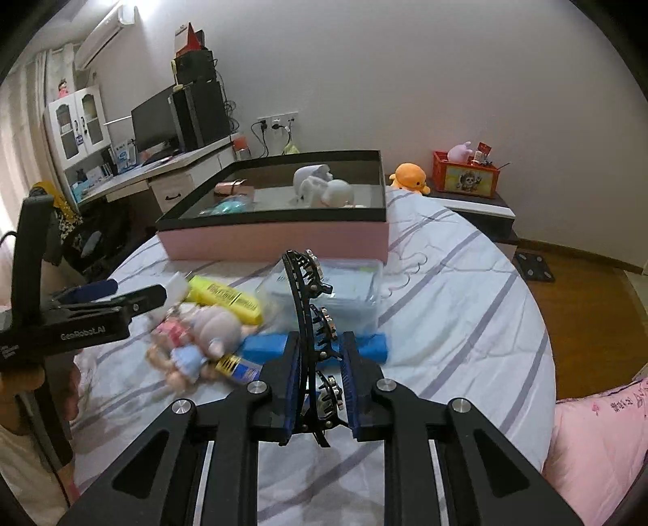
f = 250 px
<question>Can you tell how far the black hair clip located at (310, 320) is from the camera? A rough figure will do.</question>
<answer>~0.11 m</answer>
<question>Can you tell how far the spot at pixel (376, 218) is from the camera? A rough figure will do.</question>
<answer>~0.21 m</answer>
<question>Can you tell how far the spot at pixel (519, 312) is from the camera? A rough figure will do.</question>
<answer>~0.16 m</answer>
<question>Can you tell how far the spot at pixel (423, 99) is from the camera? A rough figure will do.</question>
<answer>~0.94 m</answer>
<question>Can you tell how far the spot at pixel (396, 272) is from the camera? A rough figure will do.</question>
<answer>~0.22 m</answer>
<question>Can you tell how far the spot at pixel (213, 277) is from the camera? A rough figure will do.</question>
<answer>~0.25 m</answer>
